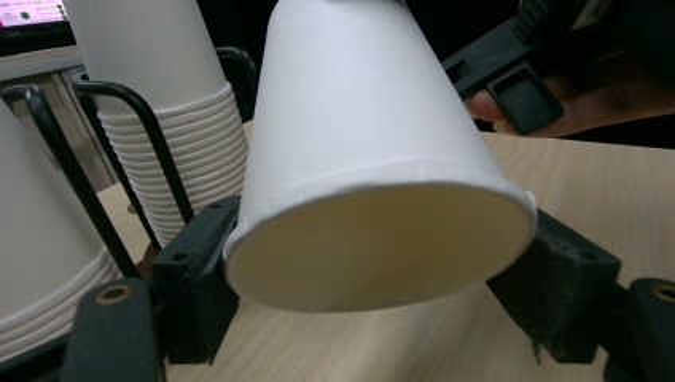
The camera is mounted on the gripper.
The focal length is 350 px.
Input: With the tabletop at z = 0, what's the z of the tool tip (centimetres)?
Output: around 8.8 cm
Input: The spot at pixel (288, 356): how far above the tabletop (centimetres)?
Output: around 0.0 cm
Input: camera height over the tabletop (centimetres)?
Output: around 15.3 cm
